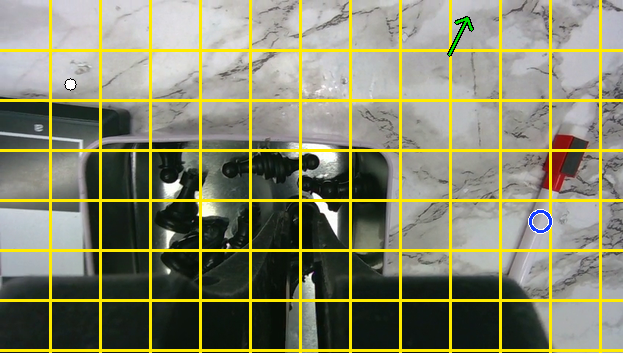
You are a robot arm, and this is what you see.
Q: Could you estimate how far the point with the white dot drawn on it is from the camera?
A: 14.6 cm.
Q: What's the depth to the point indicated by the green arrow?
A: 17.2 cm.
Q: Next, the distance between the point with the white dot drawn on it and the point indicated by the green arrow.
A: 20.3 cm.
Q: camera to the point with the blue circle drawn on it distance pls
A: 19.5 cm.
